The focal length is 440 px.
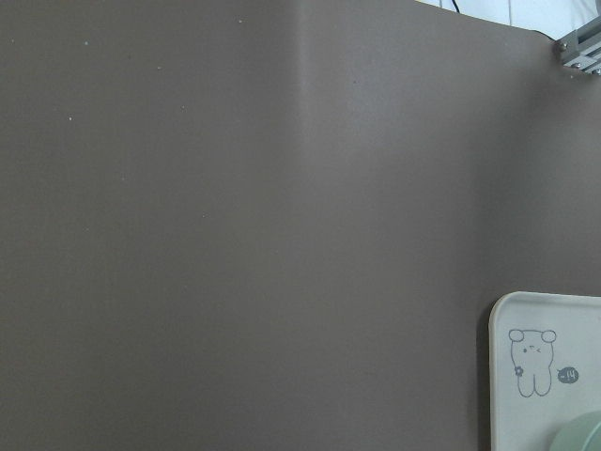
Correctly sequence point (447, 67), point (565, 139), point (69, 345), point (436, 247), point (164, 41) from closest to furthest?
point (69, 345)
point (164, 41)
point (436, 247)
point (447, 67)
point (565, 139)

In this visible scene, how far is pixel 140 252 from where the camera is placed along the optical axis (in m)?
0.327

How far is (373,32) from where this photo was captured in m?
0.421

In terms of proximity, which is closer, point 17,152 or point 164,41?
point 17,152

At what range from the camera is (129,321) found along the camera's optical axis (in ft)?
1.041

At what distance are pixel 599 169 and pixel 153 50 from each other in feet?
1.593

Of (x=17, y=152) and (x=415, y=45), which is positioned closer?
(x=17, y=152)

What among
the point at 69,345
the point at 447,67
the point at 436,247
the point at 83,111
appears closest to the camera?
the point at 69,345

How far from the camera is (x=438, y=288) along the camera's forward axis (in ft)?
1.323

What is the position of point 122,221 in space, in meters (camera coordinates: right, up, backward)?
(-0.133, 0.005, -0.326)

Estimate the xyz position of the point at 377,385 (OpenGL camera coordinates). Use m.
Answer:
(0.066, -0.135, -0.371)

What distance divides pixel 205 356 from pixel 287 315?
72 millimetres

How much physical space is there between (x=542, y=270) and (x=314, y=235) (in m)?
0.250

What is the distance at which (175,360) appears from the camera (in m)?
0.324

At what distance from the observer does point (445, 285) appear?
1.334ft

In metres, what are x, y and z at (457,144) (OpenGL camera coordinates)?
(0.157, 0.083, -0.434)

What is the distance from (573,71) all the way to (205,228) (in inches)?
18.05

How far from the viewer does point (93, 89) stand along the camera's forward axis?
13.09 inches

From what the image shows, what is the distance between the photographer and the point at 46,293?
30.3 centimetres

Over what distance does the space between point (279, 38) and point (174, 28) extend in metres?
0.090

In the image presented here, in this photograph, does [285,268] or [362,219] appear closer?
[285,268]

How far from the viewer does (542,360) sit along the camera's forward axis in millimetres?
427

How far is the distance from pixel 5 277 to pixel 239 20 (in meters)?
0.274
